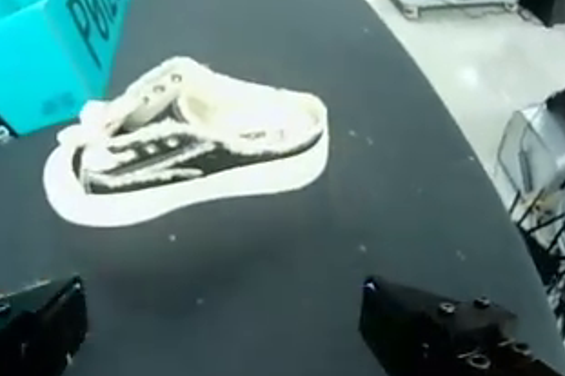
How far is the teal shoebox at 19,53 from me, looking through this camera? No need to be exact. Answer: Somewhere near 37 centimetres.
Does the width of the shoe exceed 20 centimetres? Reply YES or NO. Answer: NO
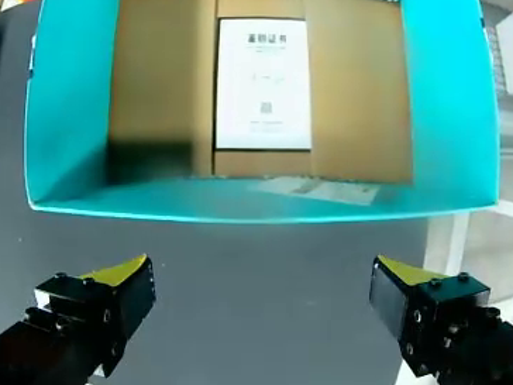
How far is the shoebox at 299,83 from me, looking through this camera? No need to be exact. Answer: Somewhere near 35 centimetres.
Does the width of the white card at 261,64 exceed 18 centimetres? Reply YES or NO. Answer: NO
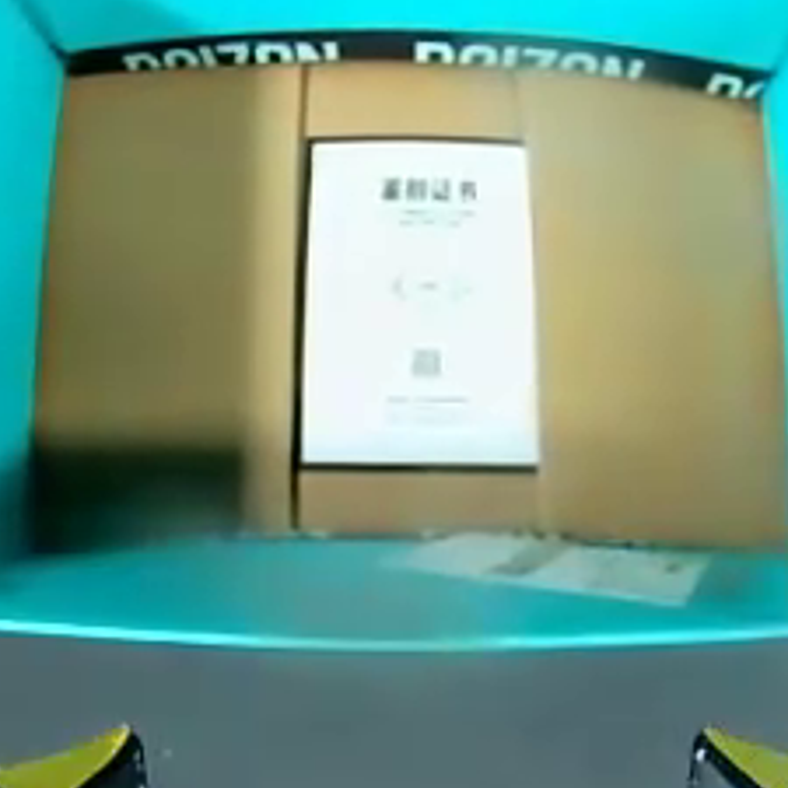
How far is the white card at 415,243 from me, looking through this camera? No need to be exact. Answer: Somewhere near 34 centimetres.
